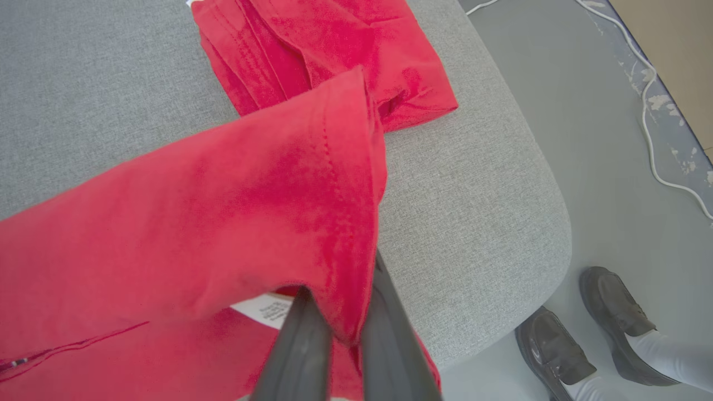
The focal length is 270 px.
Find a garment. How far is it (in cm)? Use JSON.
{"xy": [281, 43], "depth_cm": 16.9}
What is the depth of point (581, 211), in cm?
66.4
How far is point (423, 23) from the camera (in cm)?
24.6
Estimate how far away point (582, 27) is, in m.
0.758
